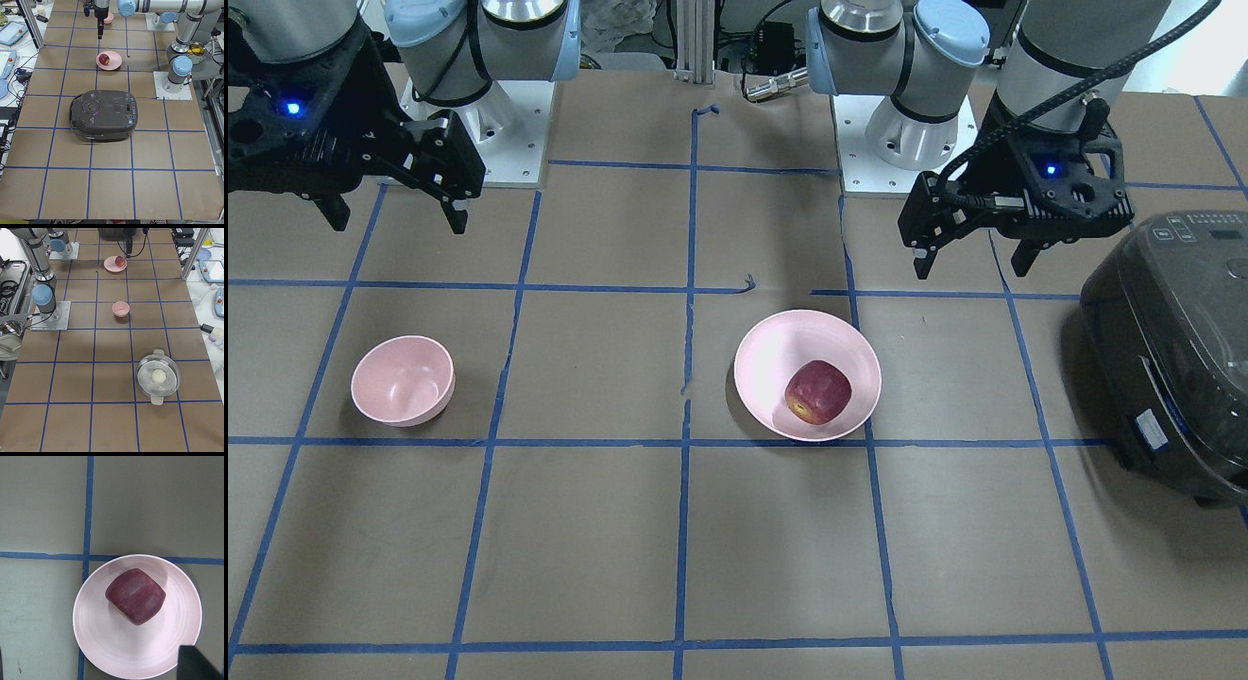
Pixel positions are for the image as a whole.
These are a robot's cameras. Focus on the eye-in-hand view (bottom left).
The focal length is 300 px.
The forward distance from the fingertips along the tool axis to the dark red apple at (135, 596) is 24.8 cm.
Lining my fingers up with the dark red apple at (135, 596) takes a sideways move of 7.5 cm right.
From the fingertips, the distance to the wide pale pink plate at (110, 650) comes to 34.4 cm.
